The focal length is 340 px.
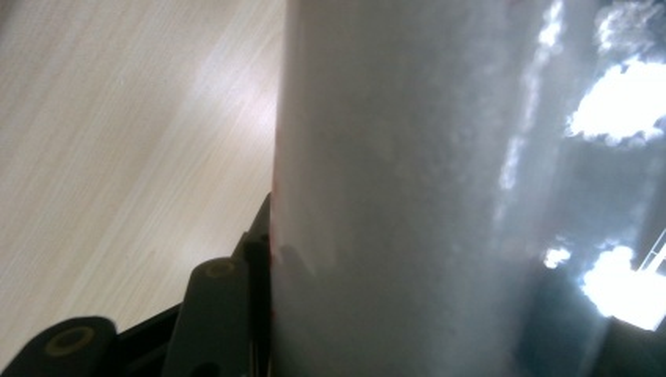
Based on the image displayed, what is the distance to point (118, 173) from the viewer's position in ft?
0.695

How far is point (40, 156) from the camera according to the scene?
161 mm

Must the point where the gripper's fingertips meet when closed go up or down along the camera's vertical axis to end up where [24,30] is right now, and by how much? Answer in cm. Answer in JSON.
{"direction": "up", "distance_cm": 6.6}

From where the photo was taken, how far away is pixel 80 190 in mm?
193

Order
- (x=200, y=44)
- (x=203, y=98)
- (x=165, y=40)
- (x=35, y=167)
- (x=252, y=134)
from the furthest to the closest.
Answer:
1. (x=252, y=134)
2. (x=203, y=98)
3. (x=200, y=44)
4. (x=165, y=40)
5. (x=35, y=167)

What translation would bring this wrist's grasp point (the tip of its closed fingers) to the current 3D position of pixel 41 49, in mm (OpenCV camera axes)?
(-126, -63, 24)

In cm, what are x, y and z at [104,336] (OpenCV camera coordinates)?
(-3.8, 2.5, 5.7)

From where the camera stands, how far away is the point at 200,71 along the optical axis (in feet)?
0.740

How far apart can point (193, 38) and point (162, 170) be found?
98 mm

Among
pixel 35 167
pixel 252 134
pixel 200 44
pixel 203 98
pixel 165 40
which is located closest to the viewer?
pixel 35 167

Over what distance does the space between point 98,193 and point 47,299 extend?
3.23 inches

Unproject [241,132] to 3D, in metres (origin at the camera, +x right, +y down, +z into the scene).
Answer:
(-0.087, -0.053, 0.325)

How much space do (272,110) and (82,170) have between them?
0.652 feet

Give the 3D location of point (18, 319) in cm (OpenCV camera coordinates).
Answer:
(-19.2, 8.0, 20.8)

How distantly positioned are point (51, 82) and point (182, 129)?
99 mm

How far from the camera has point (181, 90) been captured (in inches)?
8.68

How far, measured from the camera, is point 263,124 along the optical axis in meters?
0.359

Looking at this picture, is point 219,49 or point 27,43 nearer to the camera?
point 27,43

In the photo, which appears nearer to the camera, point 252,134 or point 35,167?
point 35,167

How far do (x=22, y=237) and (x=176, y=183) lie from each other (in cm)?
10.9

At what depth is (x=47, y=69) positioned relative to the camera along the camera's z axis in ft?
0.469

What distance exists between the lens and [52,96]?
0.150m

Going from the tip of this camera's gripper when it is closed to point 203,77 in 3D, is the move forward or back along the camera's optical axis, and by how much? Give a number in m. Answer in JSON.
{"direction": "forward", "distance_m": 0.119}

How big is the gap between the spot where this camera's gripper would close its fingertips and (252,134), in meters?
0.259

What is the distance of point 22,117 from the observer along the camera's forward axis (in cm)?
14.5
